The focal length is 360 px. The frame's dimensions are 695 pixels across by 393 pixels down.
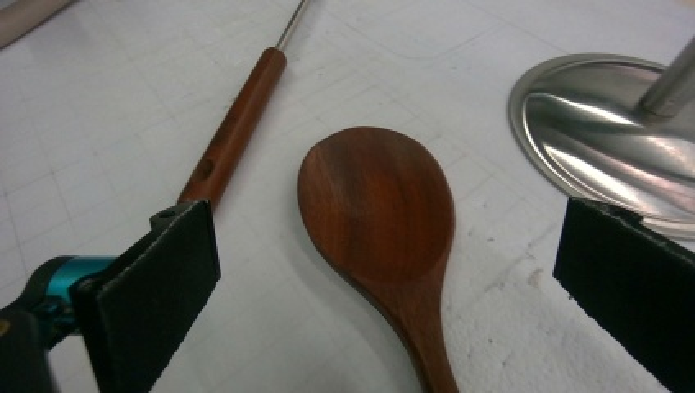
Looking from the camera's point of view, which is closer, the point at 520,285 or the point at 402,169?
the point at 520,285

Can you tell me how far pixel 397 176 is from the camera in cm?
17.6

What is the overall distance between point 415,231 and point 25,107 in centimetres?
26.2

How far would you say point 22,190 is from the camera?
0.627 feet

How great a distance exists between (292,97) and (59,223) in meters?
0.144

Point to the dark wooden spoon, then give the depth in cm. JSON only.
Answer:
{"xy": [377, 213], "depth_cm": 16.5}

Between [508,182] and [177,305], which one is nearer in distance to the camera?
[177,305]

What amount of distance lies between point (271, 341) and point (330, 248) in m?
0.044

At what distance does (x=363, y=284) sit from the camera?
0.468 ft

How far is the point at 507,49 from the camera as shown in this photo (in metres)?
0.252

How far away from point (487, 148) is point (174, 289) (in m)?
0.176

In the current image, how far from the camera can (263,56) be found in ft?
0.737

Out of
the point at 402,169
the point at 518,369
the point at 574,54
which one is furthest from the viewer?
the point at 574,54

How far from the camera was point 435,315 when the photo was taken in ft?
0.442

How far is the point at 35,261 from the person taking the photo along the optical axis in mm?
166

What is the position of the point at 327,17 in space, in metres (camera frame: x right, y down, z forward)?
(-0.016, -0.145, 0.286)

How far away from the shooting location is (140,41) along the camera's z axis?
273mm

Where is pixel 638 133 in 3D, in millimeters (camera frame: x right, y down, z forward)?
(158, -34, 192)
